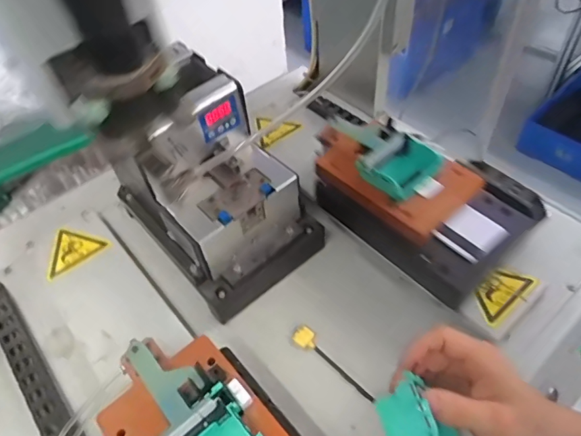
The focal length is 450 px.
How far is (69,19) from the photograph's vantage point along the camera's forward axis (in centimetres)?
24.5

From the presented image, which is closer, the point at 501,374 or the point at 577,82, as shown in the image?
the point at 501,374

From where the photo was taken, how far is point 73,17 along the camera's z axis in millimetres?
243

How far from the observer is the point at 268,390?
42.7 cm

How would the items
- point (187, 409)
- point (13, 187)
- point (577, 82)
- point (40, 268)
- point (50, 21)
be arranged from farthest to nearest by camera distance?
1. point (577, 82)
2. point (13, 187)
3. point (40, 268)
4. point (187, 409)
5. point (50, 21)

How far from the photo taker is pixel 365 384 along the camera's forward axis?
1.392ft

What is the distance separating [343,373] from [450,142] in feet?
5.378

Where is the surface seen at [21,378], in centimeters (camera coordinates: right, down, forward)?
(-26.3, 15.7, 44.1)

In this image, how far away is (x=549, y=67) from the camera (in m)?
1.766

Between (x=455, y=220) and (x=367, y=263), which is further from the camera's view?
(x=367, y=263)

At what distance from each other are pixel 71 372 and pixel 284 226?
0.260 meters

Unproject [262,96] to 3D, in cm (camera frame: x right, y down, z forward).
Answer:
(-4.4, -19.4, 72.2)

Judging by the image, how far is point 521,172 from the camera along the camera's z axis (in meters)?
1.700

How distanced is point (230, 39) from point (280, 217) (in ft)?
1.868

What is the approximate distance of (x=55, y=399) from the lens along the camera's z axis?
0.431 meters

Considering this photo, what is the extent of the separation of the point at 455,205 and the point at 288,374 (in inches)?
9.23

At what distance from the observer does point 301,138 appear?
2.345ft

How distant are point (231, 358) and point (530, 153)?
1751 mm

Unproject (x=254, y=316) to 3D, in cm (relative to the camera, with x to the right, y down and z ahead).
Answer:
(-3.9, 10.7, 48.8)

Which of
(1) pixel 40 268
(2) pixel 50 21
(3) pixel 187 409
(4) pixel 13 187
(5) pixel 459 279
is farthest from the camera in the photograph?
(4) pixel 13 187

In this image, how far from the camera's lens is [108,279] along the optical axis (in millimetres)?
495

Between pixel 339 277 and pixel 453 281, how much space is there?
0.132 metres

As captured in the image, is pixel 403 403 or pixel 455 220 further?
pixel 455 220
